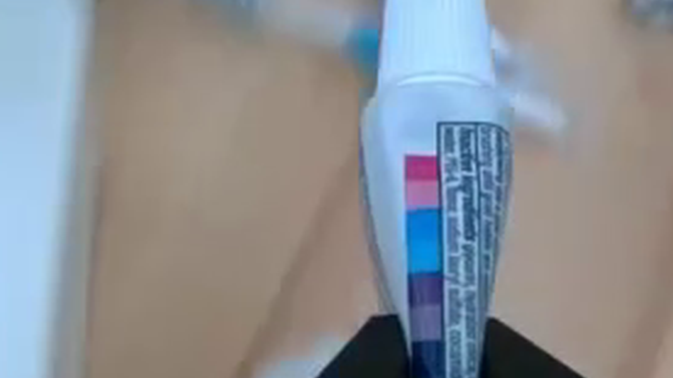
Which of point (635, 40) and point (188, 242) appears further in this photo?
point (635, 40)

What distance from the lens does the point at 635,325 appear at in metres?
0.279

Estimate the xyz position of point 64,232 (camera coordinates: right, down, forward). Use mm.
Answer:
(-87, 14, 255)

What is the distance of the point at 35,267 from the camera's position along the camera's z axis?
10.07 inches

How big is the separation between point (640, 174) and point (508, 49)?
7.1 cm

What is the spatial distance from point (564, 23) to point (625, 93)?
0.126 ft

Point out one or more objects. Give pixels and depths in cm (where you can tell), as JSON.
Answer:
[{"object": "cap", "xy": [435, 28]}, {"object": "white mini tube", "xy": [432, 142], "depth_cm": 11.4}]

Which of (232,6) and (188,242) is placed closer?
(188,242)

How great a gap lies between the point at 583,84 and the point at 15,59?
0.700 ft

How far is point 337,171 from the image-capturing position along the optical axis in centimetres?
28.4

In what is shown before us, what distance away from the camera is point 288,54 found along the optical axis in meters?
0.299

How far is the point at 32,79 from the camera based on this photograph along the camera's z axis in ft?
0.917

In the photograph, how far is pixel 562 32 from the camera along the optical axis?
1.057ft

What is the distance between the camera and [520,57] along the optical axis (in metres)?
0.314

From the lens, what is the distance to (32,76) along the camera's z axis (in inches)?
11.02

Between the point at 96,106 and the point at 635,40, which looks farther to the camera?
the point at 635,40

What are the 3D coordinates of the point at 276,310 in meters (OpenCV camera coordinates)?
(-0.020, 0.041, 0.263)
